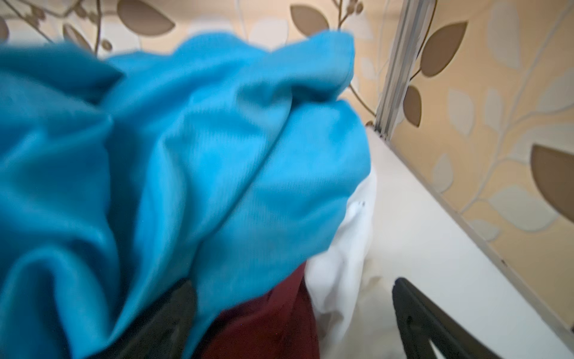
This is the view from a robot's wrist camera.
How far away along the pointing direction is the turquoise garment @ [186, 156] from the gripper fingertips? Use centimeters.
2.4 cm
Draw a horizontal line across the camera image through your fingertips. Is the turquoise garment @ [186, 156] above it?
Yes
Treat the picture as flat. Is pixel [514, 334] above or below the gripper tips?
Below
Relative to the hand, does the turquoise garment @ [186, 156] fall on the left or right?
Left
